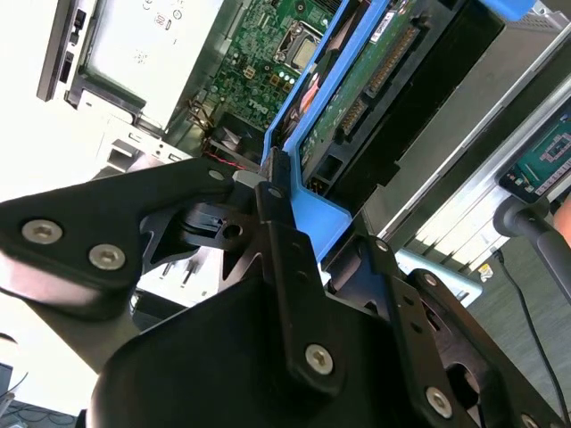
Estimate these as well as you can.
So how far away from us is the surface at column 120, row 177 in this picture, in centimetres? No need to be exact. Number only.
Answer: 9
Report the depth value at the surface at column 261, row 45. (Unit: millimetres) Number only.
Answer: 409
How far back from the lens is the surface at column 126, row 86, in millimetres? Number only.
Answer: 298
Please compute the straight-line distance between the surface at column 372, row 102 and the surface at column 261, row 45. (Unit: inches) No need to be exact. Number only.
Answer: 13
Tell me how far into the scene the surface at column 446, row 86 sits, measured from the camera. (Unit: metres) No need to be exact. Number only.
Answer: 0.11
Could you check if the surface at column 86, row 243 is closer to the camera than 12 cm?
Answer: Yes
